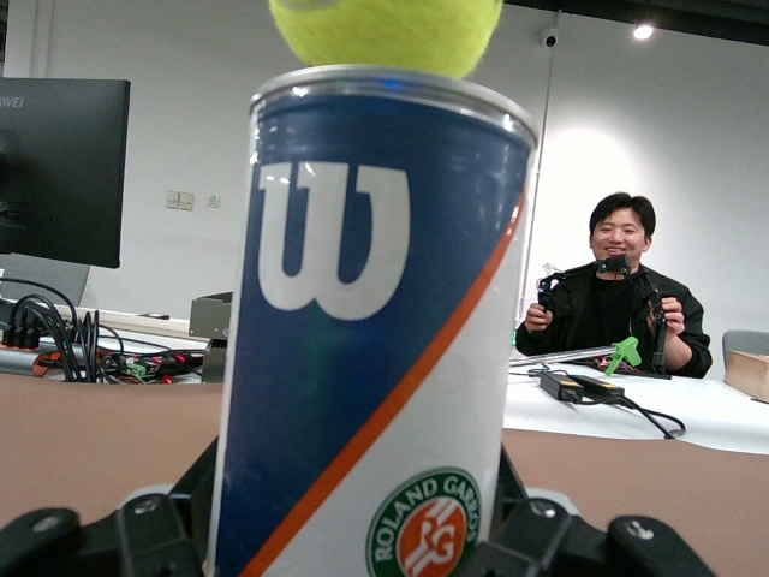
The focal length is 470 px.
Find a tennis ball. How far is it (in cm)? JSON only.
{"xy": [385, 29], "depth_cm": 10.9}
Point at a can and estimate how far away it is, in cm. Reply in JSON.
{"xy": [374, 338], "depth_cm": 9.2}
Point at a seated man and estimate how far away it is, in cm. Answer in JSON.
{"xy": [615, 295], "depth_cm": 142.0}
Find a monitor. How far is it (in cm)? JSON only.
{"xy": [60, 168], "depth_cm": 79.4}
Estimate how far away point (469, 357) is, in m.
0.10
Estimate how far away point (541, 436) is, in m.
0.57
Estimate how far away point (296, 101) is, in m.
0.09
